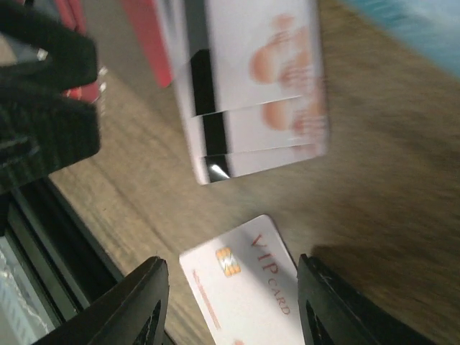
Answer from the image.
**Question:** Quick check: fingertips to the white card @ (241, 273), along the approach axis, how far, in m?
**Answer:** 0.013

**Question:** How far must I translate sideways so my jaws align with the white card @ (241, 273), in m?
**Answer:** right 0.004

